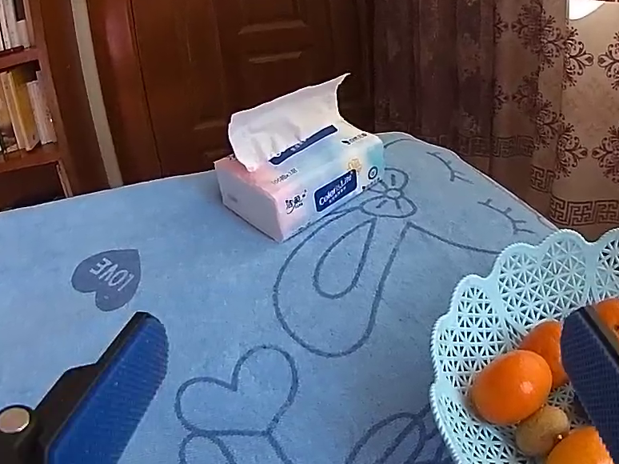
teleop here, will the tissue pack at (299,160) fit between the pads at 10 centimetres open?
no
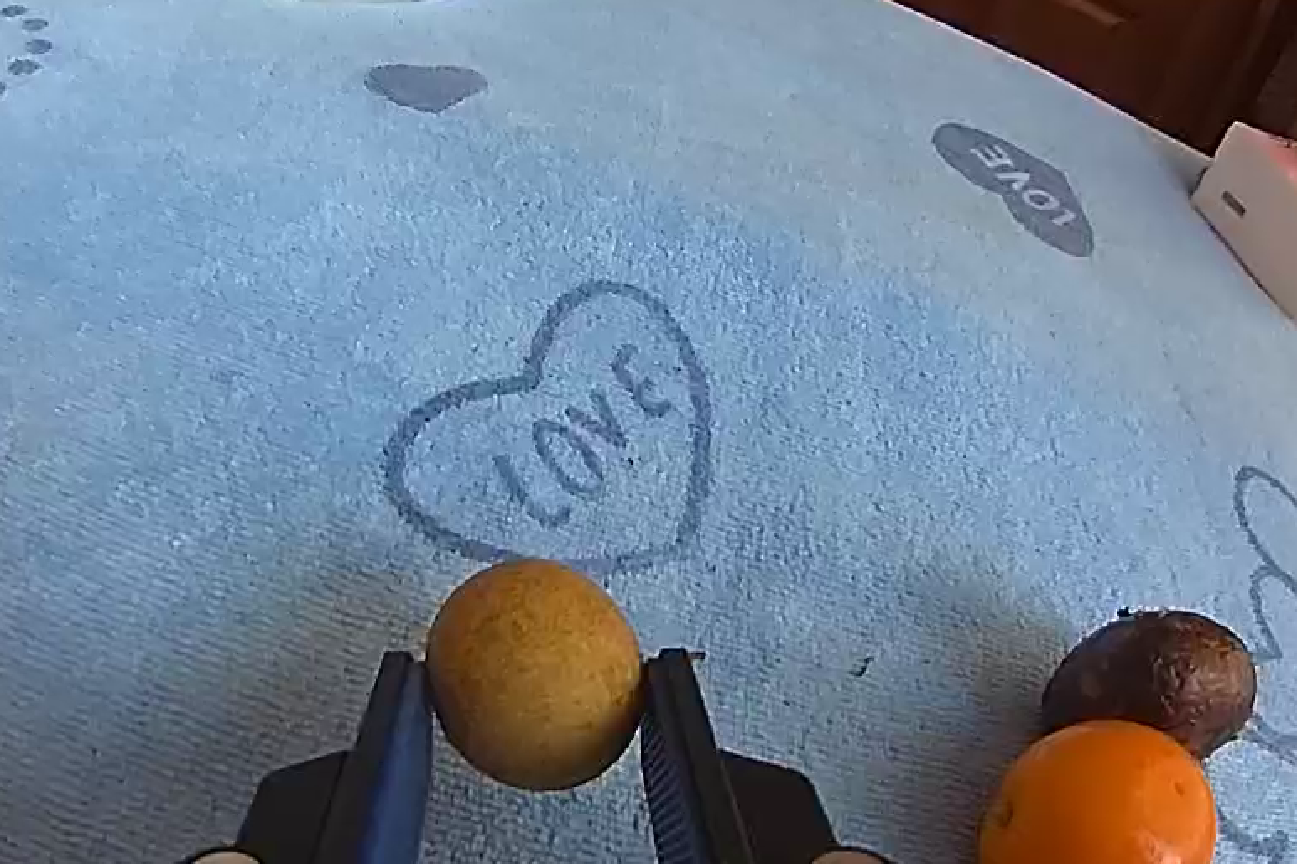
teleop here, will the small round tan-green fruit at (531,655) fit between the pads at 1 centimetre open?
no
